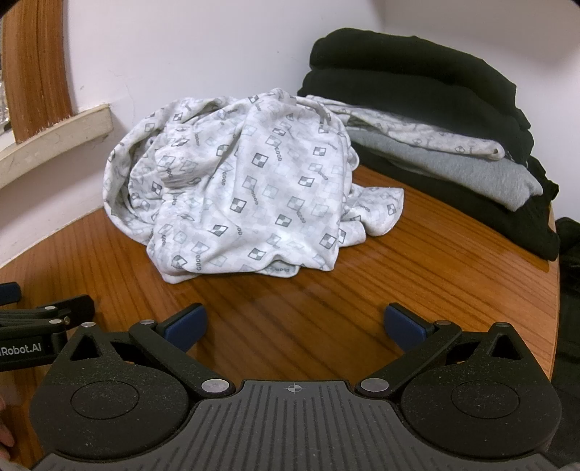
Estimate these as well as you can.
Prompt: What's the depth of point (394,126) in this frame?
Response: Roughly 30.3 centimeters.

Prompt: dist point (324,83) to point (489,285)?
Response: The distance is about 33.2 centimeters.

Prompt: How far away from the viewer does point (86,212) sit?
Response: Depth: 24.3 centimeters.

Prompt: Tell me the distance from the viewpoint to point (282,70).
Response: Point (282,70) sits about 34.4 centimeters away.

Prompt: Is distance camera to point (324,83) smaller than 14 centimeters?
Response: No.

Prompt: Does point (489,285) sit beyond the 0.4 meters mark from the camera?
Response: No.

